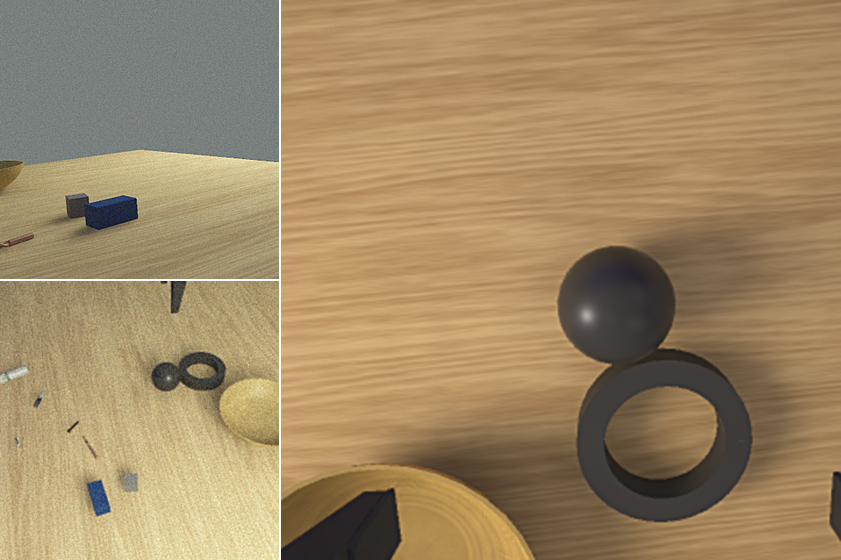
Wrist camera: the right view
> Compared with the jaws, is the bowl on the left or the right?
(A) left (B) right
A
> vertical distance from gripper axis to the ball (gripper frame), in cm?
Up: 0.3 centimetres.
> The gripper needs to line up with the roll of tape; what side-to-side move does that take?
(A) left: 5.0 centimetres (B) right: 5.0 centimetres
B
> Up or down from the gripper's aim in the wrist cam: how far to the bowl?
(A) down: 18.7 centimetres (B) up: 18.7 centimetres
A
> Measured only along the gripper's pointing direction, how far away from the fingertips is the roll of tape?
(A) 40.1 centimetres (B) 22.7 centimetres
B
